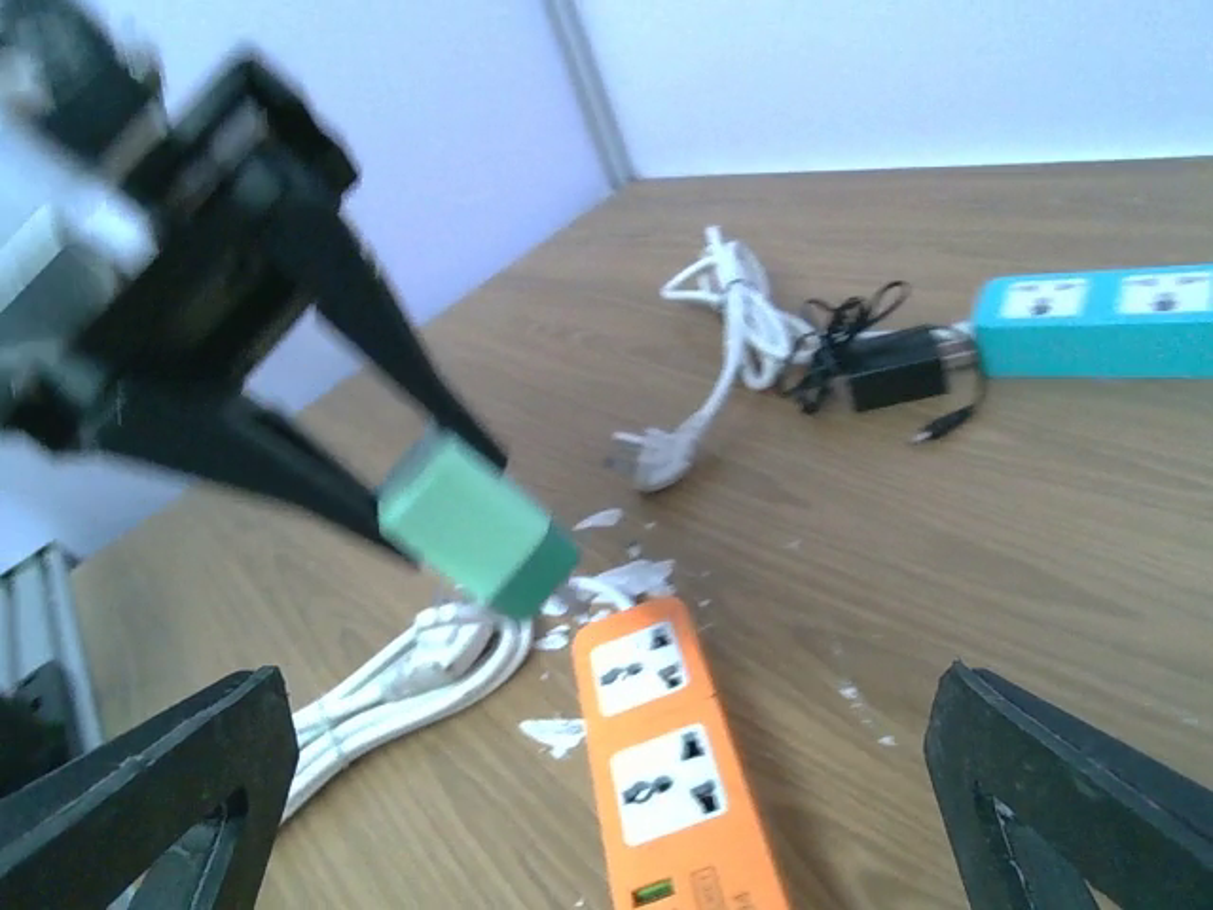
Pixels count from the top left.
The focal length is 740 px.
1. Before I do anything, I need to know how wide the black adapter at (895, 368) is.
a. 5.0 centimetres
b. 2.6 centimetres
a. 5.0 centimetres
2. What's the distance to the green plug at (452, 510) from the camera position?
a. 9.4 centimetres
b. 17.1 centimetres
b. 17.1 centimetres
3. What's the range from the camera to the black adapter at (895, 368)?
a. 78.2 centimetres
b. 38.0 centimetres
b. 38.0 centimetres
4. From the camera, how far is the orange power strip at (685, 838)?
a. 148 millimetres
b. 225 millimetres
b. 225 millimetres
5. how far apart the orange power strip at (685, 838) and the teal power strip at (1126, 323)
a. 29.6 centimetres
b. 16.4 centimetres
a. 29.6 centimetres
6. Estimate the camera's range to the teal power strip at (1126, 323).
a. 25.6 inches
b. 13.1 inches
b. 13.1 inches
